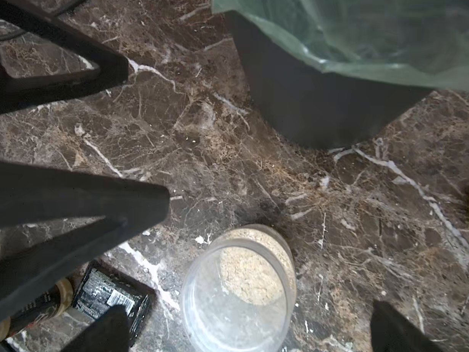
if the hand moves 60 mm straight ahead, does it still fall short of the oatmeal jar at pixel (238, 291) no
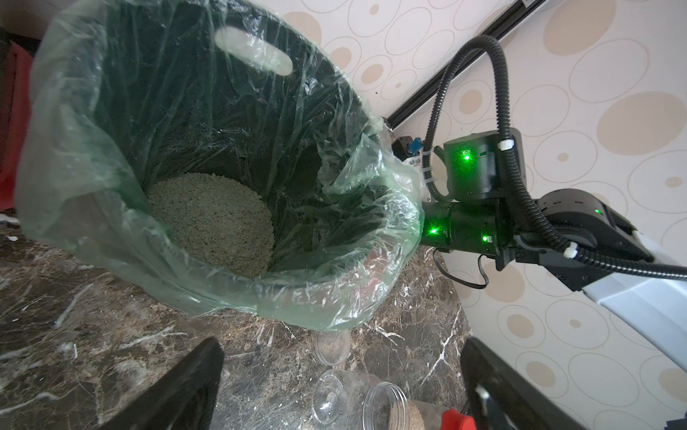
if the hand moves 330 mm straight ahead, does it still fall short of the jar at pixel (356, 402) no
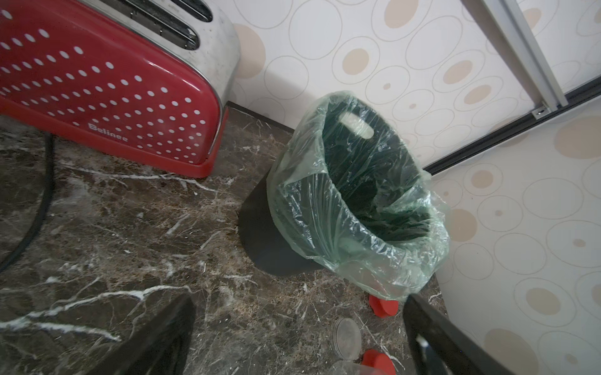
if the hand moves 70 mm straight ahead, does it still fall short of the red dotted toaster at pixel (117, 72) yes
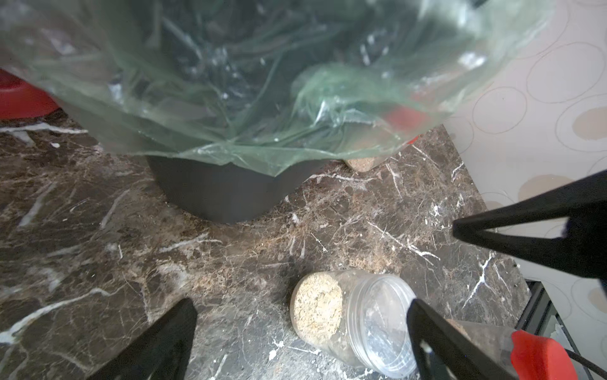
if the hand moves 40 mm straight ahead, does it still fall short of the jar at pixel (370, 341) no
